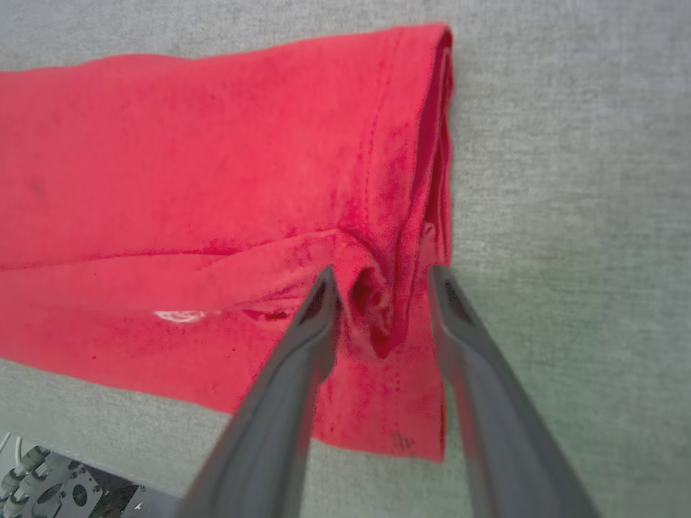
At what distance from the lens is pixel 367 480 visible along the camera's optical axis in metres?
0.126

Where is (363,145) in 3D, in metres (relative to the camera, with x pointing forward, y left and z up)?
(0.106, -0.005, 0.034)

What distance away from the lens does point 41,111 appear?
0.541ft

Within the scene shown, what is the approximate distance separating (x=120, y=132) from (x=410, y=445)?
16.5cm

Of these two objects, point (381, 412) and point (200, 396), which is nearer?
point (381, 412)

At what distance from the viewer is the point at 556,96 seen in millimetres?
100

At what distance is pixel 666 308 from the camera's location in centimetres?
9.0

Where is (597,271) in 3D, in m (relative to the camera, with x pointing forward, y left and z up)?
(0.096, -0.074, -0.004)

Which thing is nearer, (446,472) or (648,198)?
(648,198)

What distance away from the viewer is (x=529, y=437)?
5.9 centimetres

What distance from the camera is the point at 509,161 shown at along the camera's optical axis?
104 millimetres

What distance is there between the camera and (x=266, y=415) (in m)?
0.069

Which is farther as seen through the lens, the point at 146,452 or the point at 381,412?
the point at 146,452

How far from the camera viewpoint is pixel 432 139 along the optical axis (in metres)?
0.102

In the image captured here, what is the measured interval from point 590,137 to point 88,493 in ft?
2.032

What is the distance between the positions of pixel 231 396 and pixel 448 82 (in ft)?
0.457

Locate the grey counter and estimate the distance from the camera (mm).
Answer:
(640,216), 92 mm
